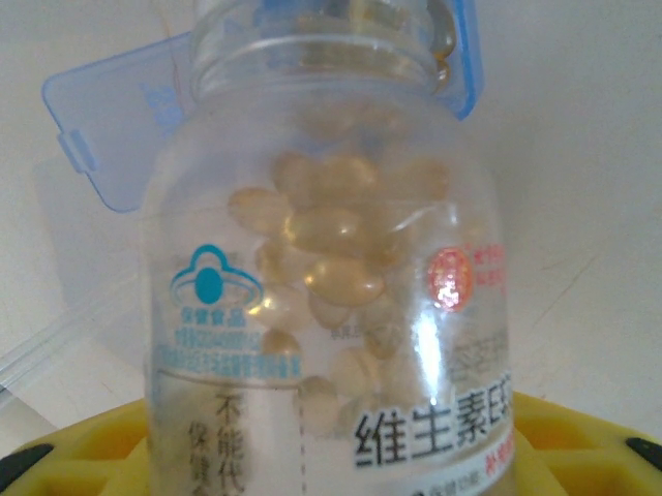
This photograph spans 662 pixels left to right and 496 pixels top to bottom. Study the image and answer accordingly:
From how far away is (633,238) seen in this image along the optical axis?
0.282ft

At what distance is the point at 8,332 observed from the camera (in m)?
0.335

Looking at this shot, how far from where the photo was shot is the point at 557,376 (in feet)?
0.373

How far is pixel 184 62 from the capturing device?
114 mm

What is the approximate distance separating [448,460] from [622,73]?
0.238 feet

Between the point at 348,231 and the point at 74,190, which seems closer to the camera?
the point at 348,231

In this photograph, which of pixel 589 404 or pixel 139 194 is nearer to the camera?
pixel 589 404

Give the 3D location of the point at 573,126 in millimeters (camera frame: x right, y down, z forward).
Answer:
(48, -24, 80)

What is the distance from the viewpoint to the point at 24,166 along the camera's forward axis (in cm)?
18.3

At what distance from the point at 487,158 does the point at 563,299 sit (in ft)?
0.134

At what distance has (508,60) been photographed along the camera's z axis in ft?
0.259

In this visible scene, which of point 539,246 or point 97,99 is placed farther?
point 97,99

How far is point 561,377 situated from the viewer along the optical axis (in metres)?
0.113

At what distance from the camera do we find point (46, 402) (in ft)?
1.363

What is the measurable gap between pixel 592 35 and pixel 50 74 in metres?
0.163

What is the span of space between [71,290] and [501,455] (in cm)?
24.9

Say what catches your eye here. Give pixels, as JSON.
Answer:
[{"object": "clear vial", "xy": [331, 259]}]

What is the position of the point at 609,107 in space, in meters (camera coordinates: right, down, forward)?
(0.052, -0.026, 0.076)
